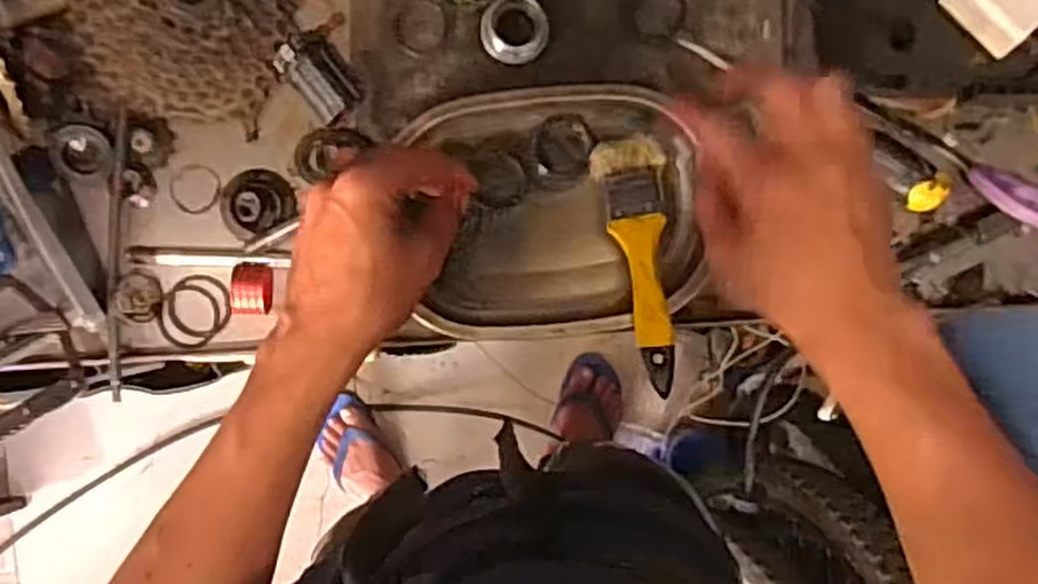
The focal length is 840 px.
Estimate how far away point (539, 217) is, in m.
0.534
